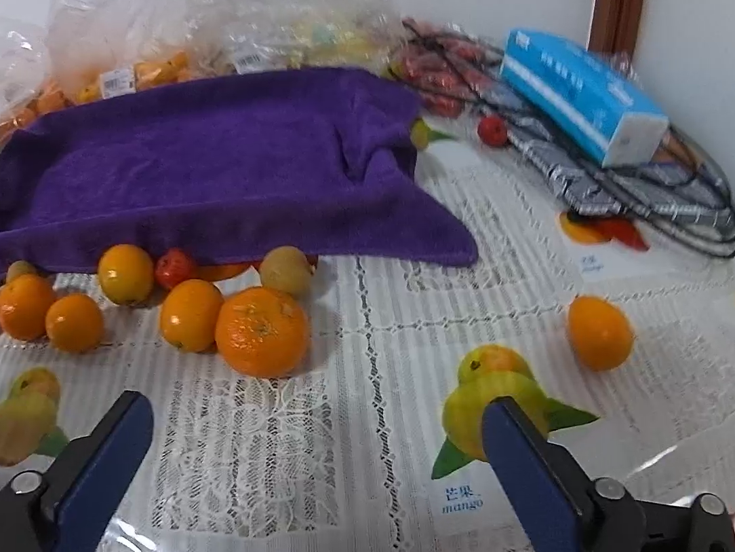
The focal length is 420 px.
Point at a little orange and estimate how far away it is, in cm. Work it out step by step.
Position in the image: (261, 335)
Edge pixels: (215, 332), (308, 332)
Apparent size = 308 − 215 = 93 px
Physical size ≈ 4.2 cm
Depth = focal length × physical size ÷ apparent size = 420 × 4.2 ÷ 93 = 19.0 cm
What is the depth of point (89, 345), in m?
0.198
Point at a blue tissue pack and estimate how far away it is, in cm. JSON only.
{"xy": [604, 112], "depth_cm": 25.1}
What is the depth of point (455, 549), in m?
0.132
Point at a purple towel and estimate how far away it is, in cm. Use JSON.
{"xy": [224, 170], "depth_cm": 30.2}
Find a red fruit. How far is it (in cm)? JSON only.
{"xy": [174, 265], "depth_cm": 21.8}
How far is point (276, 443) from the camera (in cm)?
17.0
